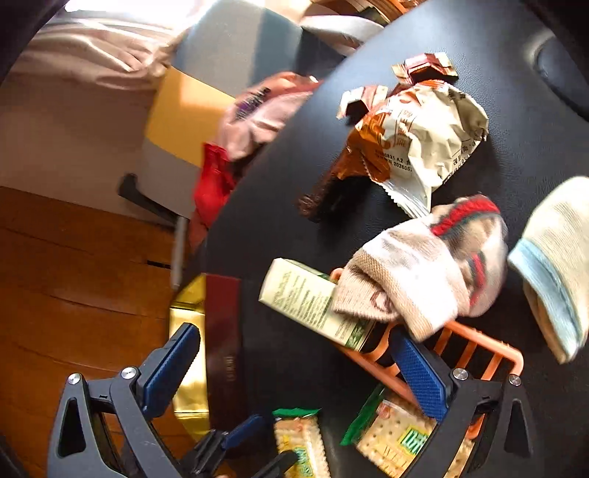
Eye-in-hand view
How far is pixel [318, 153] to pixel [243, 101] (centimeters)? 47.5 centimeters
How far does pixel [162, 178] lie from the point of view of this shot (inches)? Its depth is about 37.9 inches.
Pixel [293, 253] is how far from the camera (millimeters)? About 244 millimeters.
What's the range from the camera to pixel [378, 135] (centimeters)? Somewhere near 11.3 centimeters.
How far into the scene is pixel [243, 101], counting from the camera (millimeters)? 533 millimeters from the camera.
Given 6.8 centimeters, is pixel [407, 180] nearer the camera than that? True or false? False.
